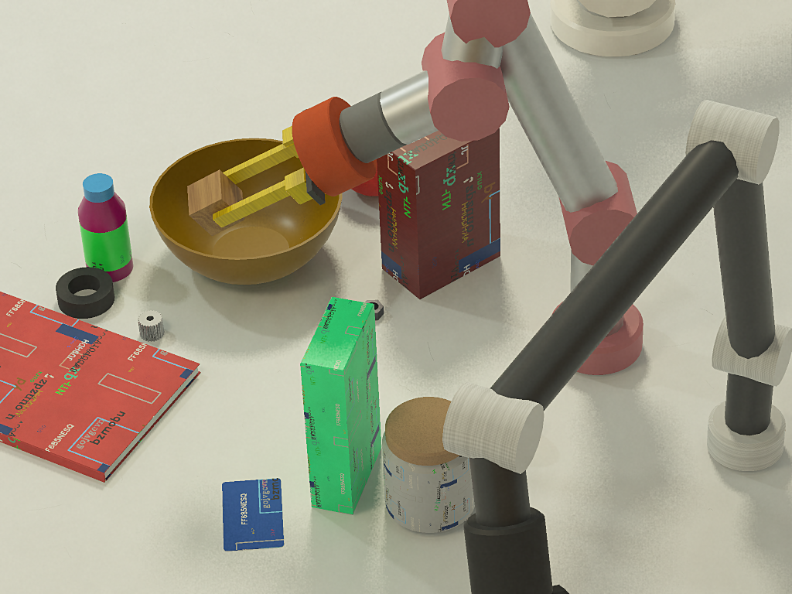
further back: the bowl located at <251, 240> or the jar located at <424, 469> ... bowl
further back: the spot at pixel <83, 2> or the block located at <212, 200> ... spot at pixel <83, 2>
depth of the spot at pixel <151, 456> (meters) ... 2.31
